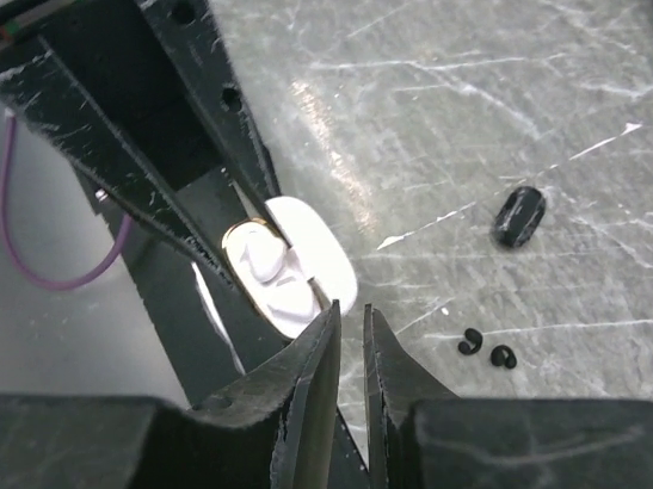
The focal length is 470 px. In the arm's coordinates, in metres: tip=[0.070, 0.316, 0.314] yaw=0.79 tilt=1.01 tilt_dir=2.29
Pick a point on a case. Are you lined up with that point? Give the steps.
Case: pixel (289, 268)
Where the gripper would land if lowered vertically: (328, 320)
Offset right in the picture ≈ -0.022 m
Offset up in the picture ≈ 0.019 m
Picture right, in the arm's axes = (cos(yaw), sin(yaw)) = (cos(0.79), sin(0.79)) = (0.704, 0.710)
Picture up, in the arm's axes = (-sin(yaw), cos(yaw)) = (-0.710, 0.704)
Move = offset right · picture right + offset up · picture up = -0.022 · (0.704, 0.710) + 0.019 · (-0.710, 0.704) = (-0.029, -0.002) m
New position = tip + move = (0.070, 0.316) + (-0.029, -0.002) = (0.041, 0.314) m
Distance to move = √((-0.029)² + (-0.002)²) = 0.029 m
Lined up (within 0.02 m)? 0.029 ≥ 0.02, so no
